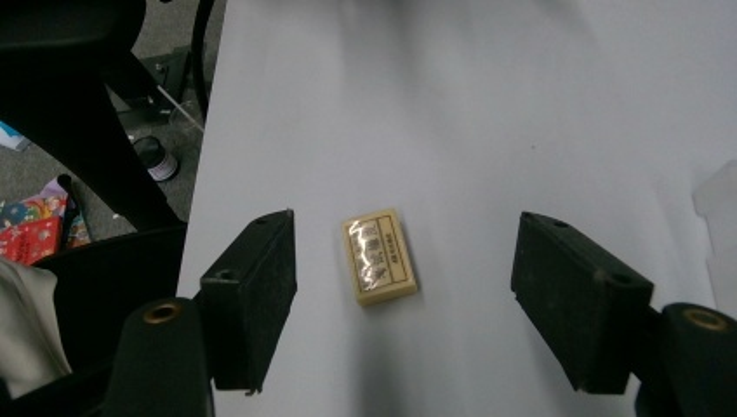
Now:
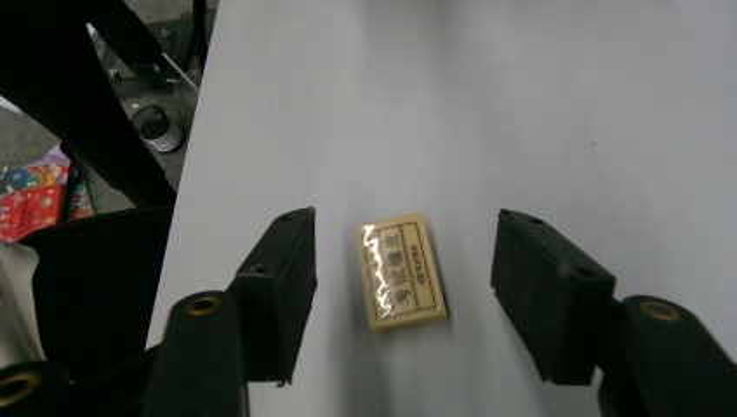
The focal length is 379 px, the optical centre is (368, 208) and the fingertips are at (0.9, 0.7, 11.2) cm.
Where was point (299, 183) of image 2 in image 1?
[292, 190]
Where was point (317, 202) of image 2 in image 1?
[304, 205]
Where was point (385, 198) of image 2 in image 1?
[364, 199]
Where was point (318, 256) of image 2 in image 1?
[298, 257]
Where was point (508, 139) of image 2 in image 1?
[465, 148]
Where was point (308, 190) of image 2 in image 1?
[300, 195]
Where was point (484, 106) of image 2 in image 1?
[444, 121]
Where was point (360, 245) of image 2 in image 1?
[346, 236]
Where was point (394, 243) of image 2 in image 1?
[372, 233]
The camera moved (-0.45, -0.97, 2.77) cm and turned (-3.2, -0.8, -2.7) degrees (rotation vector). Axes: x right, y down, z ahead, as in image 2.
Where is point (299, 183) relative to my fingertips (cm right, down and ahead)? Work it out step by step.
In image 1: (292, 190)
Lens distortion: small
Corrected for the turn = (292, 190) rotated by (3.2, 0.8, 2.7) degrees = (299, 165)
Parallax in y = 165 - 183 = -18 px
Pixels from centre = 165 - 208 = -43 px
Depth = (focal length · move down - pixels from centre · move ahead) / parallax = (379 · (-0.97) - (-43) · 2.77) / (-18) = (-367.63 - (-119.11)) / (-18) = -248.52 / (-18) = 13.8 cm
Right of the camera = (x - centre x) · depth / focal length = (299 - 368) · 13.8 / 379 = -2.5 cm
Down from the camera = (y - centre y) · depth / focal length = (183 - 208) · 13.8 / 379 = -0.9 cm
From the fingertips = (right, down, depth) - fingertips = (-2.5, -0.9, 13.8) - (0.9, 0.7, 11.2) = (-3.4, -1.6, 2.6) cm
If I closed now, would that point be between the fingertips? no
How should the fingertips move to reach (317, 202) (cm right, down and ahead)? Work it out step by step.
In image 1: (304, 205)
Lens distortion: small
Corrected for the turn = (304, 205) rotated by (3.2, 0.8, 2.7) degrees = (310, 181)
Parallax in y = 181 - 202 = -21 px
Pixels from centre = 181 - 208 = -27 px
Depth = (focal length · move down - pixels from centre · move ahead) / parallax = (379 · (-0.97) - (-27) · 2.77) / (-21) = (-367.63 - (-74.79)) / (-21) = -292.84 / (-21) = 13.9 cm
Right of the camera = (x - centre x) · depth / focal length = (317 - 368) · 13.9 / 379 = -1.9 cm
Down from the camera = (y - centre y) · depth / focal length = (202 - 208) · 13.9 / 379 = -0.2 cm
From the fingertips = (right, down, depth) - fingertips = (-1.9, -0.2, 13.9) - (0.9, 0.7, 11.2) = (-2.8, -0.9, 2.7) cm
If I closed now, would that point be between the fingertips? no
